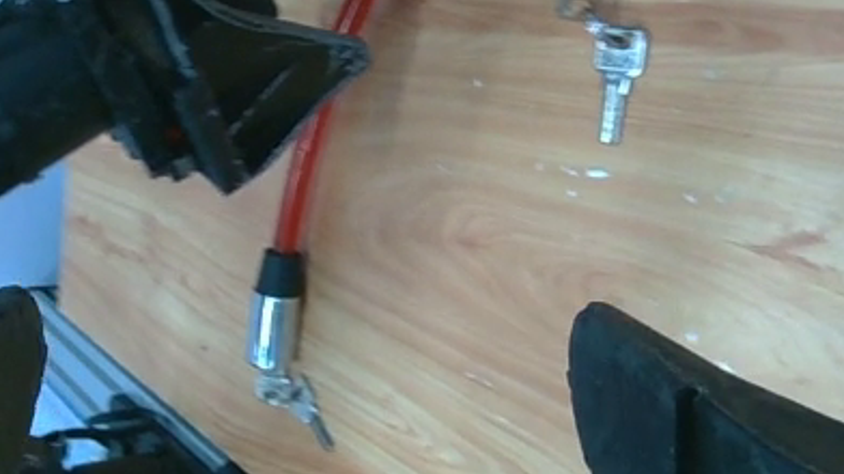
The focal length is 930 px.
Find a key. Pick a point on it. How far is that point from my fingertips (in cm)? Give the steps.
Where the fingertips would meet: pixel (302, 309), depth: about 14.9 cm
Key: pixel (619, 39), depth: about 31.6 cm
Forward = object depth - fingertip depth = 31.6 - 14.9 = 16.7 cm
Right of the fingertips: about 10.2 cm
Down from the fingertips: about -7.2 cm
Straight-line distance = sqrt(forward^2 + right^2 + down^2) = sqrt(16.7^2 + 10.2^2 + (-7.2)^2) = 20.9 cm
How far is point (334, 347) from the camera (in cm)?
45.7
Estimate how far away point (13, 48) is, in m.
0.313
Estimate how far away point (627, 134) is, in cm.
31.8
